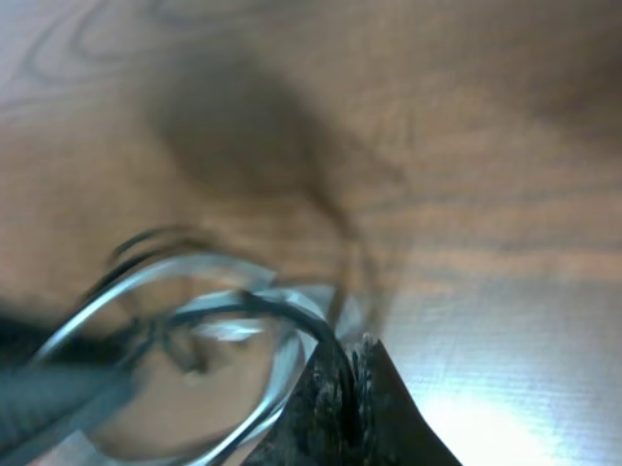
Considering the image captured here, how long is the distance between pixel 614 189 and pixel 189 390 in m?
0.315

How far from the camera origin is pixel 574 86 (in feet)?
0.667

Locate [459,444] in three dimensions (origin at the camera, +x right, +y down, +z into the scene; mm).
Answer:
(84, 119, 230)

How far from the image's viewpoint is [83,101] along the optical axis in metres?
0.414

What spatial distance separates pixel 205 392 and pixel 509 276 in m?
0.238

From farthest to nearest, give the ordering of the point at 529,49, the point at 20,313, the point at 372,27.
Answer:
the point at 372,27 > the point at 529,49 > the point at 20,313

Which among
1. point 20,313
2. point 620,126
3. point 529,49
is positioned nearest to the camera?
point 20,313

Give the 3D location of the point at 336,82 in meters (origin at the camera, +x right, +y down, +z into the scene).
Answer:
(0.017, -0.099, 0.274)

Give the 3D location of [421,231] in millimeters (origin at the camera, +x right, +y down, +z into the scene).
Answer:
(65, -1, 243)

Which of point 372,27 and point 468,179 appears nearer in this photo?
point 468,179

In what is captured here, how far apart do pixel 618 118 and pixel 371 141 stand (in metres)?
0.130

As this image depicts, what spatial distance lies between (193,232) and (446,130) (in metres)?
0.205

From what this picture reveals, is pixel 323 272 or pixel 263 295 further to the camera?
pixel 263 295

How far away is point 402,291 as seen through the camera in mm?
249

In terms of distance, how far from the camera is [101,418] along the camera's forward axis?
167 millimetres

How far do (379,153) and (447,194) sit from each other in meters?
0.050

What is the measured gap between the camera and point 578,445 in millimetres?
200

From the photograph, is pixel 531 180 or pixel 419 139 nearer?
pixel 531 180

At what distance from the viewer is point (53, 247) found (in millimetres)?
435

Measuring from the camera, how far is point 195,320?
0.334 meters

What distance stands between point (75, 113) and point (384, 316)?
359 millimetres

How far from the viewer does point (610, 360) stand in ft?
0.636

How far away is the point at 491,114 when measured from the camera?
0.224 m
